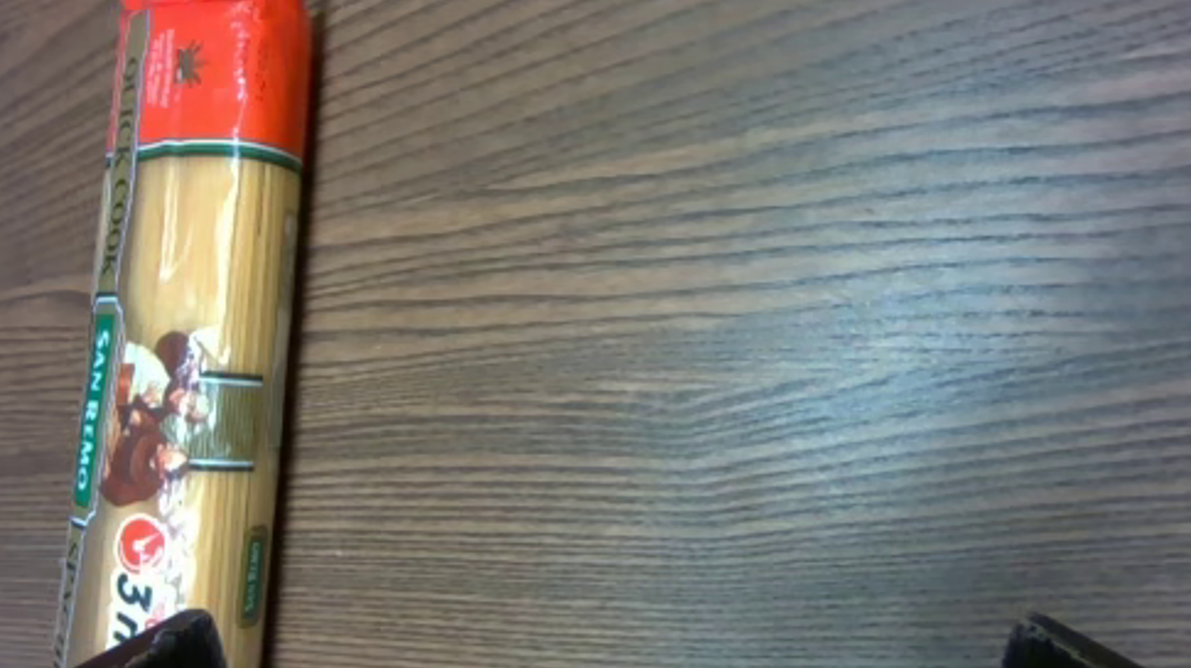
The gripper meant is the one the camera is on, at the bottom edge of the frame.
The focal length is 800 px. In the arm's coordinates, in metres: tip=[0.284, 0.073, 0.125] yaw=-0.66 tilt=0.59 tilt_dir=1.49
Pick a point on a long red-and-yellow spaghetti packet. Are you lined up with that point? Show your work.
Long red-and-yellow spaghetti packet: at (200, 224)
Going straight down, the gripper lands at: (777, 522)
Offset right in the picture ≈ -0.182 m
Offset up in the picture ≈ 0.091 m
Picture right, in the arm's axes = (cos(yaw), sin(yaw)) = (cos(-0.66), sin(-0.66)) = (0.790, -0.613)
Picture up, in the arm's axes = (-sin(yaw), cos(yaw)) = (0.613, 0.790)
Move = offset right × picture right + offset up × picture up = -0.182 × (0.790, -0.613) + 0.091 × (0.613, 0.790) = (-0.088, 0.183) m
Goal = tip + move = (0.284, 0.073) + (-0.088, 0.183) = (0.196, 0.256) m
Length of the move = √((-0.088)² + 0.183²) = 0.203 m
Lined up (within 0.02 m)? 0.203 ≥ 0.02, so no
